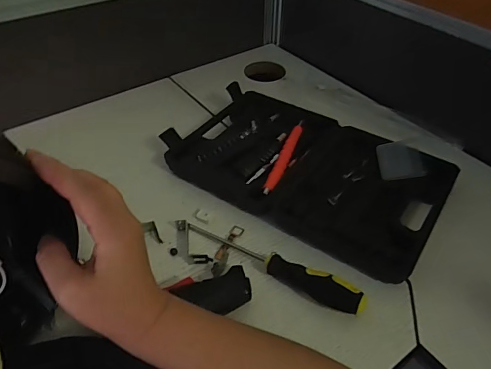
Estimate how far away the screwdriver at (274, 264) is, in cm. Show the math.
Edges: (190, 224), (361, 309)
Actual size across the line of sight ≈ 20.5 cm
Apparent size = √((361 - 190)² + (309 - 224)²) = 191 px
Focal length ≈ 400 px
Depth = focal length × actual size / apparent size = 400 × 20.5 / 191 = 42.9 cm
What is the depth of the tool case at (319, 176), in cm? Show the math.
Edges: (161, 132), (419, 257)
Actual size across the line of sight ≈ 38.7 cm
Apparent size = √((419 - 161)² + (257 - 132)²) = 287 px
Depth = focal length × actual size / apparent size = 400 × 38.7 / 287 = 53.9 cm
